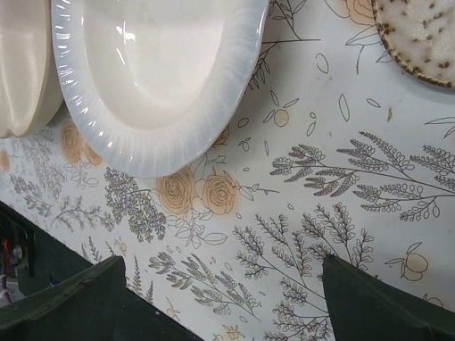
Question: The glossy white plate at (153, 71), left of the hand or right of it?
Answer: left

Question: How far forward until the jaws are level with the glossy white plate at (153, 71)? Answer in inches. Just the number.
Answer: 5.6

